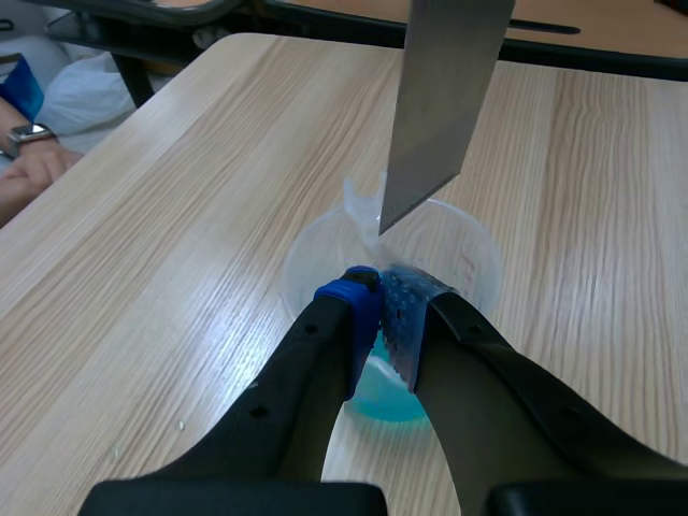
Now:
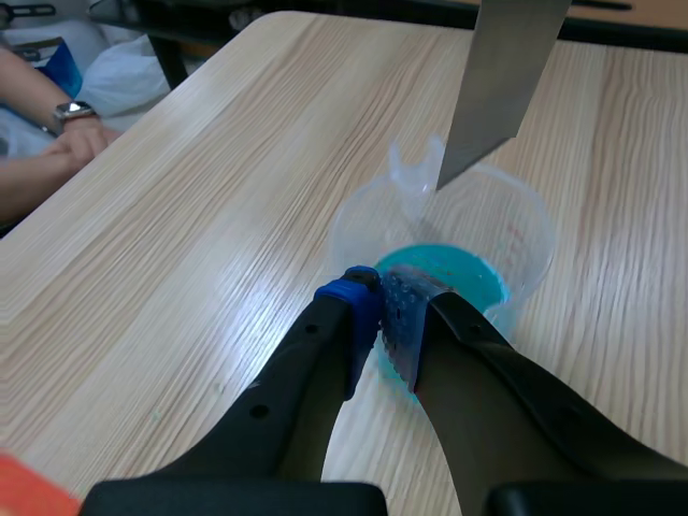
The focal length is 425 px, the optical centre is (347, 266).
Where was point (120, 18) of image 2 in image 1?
[81, 36]
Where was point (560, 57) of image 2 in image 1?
[514, 78]
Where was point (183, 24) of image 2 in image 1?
[146, 42]
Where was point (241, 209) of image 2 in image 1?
[203, 236]
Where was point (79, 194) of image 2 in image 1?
[33, 224]
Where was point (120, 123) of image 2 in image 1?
[84, 141]
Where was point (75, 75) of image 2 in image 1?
[36, 92]
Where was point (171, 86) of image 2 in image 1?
[136, 104]
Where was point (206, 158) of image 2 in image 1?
[167, 184]
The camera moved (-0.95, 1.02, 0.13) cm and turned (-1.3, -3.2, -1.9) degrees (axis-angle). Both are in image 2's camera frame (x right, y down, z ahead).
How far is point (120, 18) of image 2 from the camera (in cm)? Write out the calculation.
Match in image 1: (81, 36)
Lens distortion: small
With the camera's turn undone = (81, 36) rotated by (1.3, 3.2, 1.9) degrees = (118, 23)
Shift in y = 23 - 18 = 5 px, too small to triangulate
Estimated depth ≈ 98.7 cm
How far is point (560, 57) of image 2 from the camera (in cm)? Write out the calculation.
Match in image 1: (514, 78)
Lens distortion: small
With the camera's turn undone = (514, 78) rotated by (1.3, 3.2, 1.9) degrees = (551, 68)
Shift in y = 68 - 57 = 11 px
Pixels from centre = 68 - 266 = -198 px
Depth = (focal length × move down - pixels from centre × move ahead) / shift = (425 × 1.02 - (-198) × 0.13) / 11 = (433.5 - (-25.74)) / 11 = 459.24 / 11 = 41.7 cm
